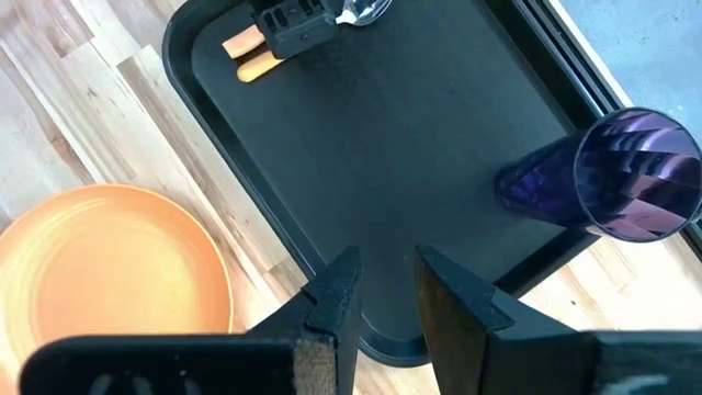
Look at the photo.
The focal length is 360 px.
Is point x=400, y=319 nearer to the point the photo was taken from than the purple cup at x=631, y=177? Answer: no
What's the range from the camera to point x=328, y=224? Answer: Somewhere near 38.7 centimeters.
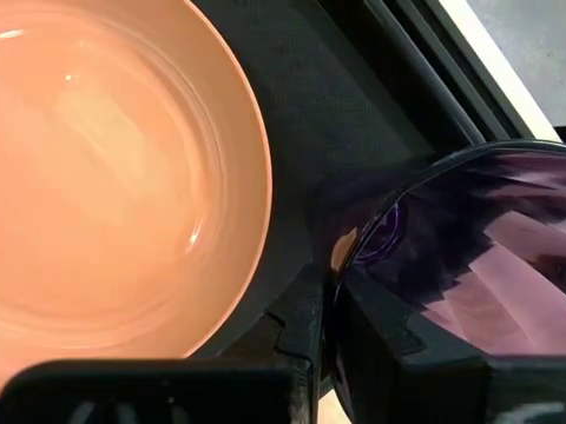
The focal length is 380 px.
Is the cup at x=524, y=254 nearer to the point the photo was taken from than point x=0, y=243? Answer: yes
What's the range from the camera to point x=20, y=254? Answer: Somewhere near 23.8 centimeters.
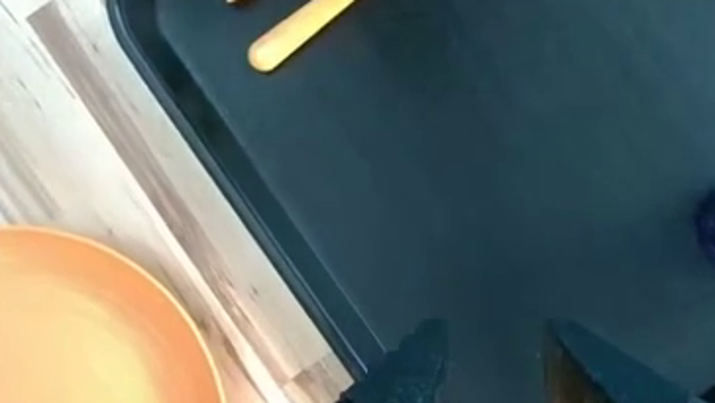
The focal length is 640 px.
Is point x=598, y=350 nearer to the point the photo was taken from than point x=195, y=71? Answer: yes
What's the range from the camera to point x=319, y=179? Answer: Somewhere near 40.0 centimeters.
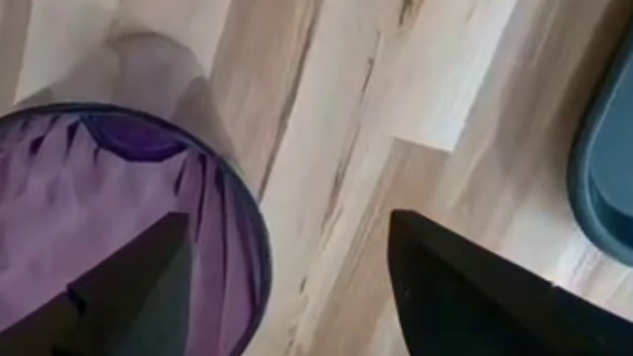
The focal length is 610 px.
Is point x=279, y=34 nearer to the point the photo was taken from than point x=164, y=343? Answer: no
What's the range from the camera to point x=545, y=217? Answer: Somewhere near 36.0 centimeters.
